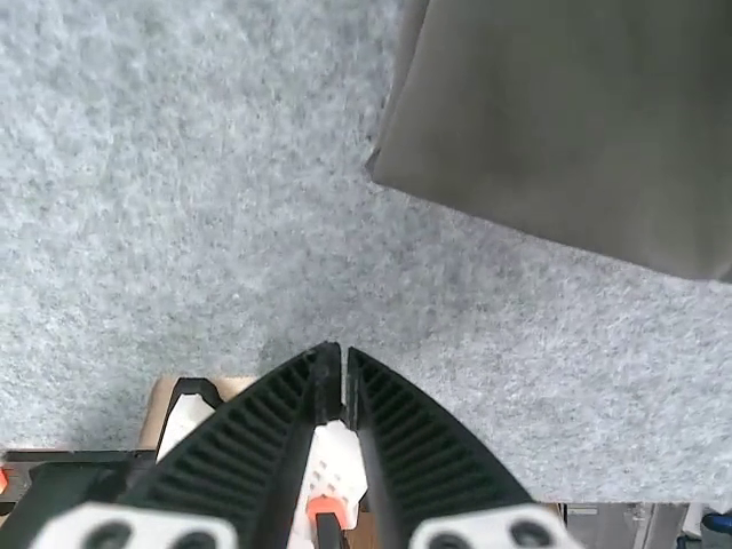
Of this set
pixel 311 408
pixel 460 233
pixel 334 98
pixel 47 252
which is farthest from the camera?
pixel 47 252

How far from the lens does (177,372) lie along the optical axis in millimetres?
241

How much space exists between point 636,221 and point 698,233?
0.016m

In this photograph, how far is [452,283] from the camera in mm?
204

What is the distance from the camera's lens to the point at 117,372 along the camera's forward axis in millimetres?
246

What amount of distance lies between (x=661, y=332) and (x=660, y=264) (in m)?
0.068

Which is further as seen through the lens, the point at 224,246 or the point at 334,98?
the point at 224,246

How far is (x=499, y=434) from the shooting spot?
0.247 m

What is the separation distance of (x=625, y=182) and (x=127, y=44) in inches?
6.21

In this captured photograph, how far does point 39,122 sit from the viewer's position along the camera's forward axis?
183 millimetres

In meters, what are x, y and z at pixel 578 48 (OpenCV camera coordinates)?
(0.048, -0.054, 0.124)

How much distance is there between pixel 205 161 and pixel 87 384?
5.53 inches

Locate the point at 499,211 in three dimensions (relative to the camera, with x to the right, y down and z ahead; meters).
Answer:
(0.036, -0.019, 0.151)

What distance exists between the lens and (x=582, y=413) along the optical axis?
0.236 metres

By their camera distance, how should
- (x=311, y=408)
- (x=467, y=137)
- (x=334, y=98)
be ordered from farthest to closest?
(x=334, y=98) > (x=467, y=137) > (x=311, y=408)

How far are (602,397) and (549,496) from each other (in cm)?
7.3

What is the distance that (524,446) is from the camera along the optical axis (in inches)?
9.86

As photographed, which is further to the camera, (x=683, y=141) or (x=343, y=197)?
(x=343, y=197)

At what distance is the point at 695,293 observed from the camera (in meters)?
0.198

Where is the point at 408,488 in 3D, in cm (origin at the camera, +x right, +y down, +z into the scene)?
(0.5, 3.6, 8.7)

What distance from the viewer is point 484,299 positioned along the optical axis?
0.207 meters

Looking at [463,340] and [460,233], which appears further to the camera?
[463,340]

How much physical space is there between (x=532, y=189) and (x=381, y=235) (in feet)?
0.218
